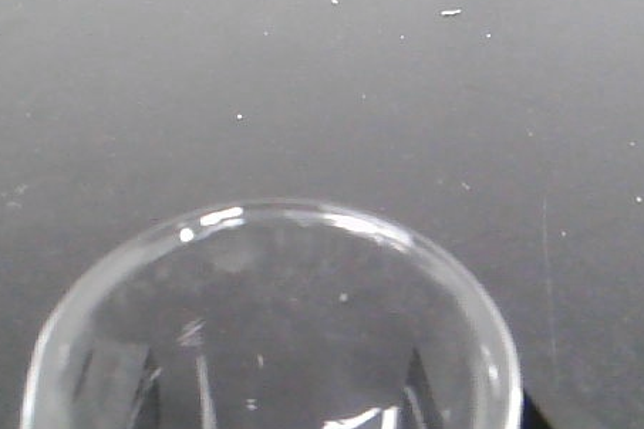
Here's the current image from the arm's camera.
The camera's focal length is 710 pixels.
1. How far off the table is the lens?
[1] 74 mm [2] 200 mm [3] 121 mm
[3]
